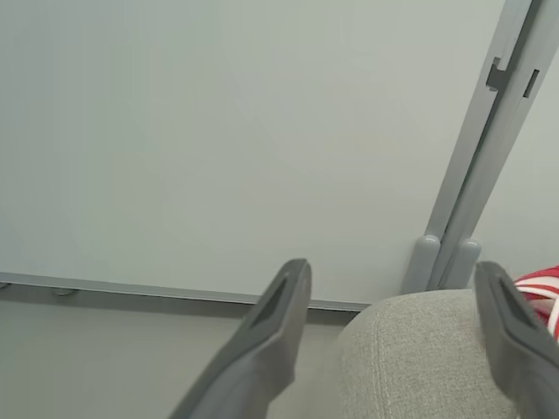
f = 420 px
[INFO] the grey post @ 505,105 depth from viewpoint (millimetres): 497
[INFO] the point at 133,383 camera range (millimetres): 634
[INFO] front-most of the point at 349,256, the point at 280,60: point at 280,60
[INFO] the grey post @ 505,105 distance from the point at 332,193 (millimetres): 261
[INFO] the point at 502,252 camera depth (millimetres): 615
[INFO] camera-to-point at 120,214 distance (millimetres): 627
